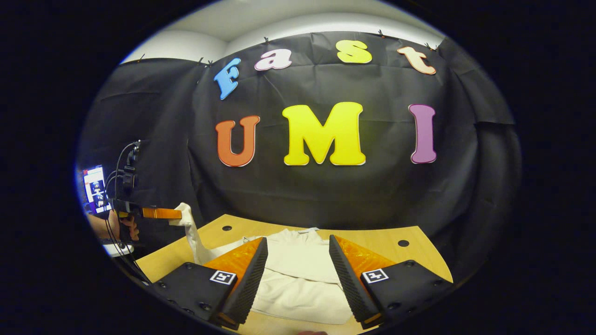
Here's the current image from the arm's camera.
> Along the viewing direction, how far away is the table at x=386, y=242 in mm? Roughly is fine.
508mm
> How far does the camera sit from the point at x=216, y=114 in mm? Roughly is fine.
793mm
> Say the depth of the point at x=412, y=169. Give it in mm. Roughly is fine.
547mm
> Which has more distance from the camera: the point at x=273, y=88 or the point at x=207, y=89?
The point at x=207, y=89
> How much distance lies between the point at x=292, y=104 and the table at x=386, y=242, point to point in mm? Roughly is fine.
857mm
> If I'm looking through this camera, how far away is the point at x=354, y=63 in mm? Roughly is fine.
549mm
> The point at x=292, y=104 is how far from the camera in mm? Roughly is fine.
664mm
